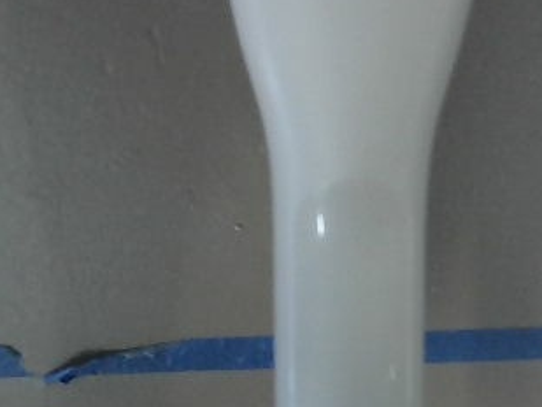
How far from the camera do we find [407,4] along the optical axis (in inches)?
4.91

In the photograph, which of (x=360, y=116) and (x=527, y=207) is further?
(x=527, y=207)

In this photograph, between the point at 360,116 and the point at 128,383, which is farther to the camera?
the point at 128,383

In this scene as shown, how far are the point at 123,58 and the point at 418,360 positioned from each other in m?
0.09

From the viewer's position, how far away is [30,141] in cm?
17.7

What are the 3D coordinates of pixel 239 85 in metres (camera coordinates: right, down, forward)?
(-0.007, -0.025, 0.174)

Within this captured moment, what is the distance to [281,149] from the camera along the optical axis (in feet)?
0.43

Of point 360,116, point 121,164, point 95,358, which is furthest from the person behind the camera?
point 95,358

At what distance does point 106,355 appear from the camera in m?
0.20

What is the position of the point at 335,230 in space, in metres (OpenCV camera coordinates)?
(0.010, 0.004, 0.126)

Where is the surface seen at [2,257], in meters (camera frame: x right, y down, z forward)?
(-0.062, 0.012, 0.188)

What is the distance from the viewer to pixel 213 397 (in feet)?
0.68

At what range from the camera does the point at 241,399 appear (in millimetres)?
207

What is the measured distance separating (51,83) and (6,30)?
13 mm

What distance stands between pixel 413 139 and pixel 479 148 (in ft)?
0.19

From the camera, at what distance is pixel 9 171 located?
0.590 feet

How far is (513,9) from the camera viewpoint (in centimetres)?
16.9

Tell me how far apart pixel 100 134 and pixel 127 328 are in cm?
5.0

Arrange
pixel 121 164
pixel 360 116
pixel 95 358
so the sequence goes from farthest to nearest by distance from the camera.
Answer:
pixel 95 358 > pixel 121 164 > pixel 360 116

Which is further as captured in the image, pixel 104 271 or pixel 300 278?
pixel 104 271

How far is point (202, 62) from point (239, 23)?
0.04m

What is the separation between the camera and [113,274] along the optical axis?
191mm
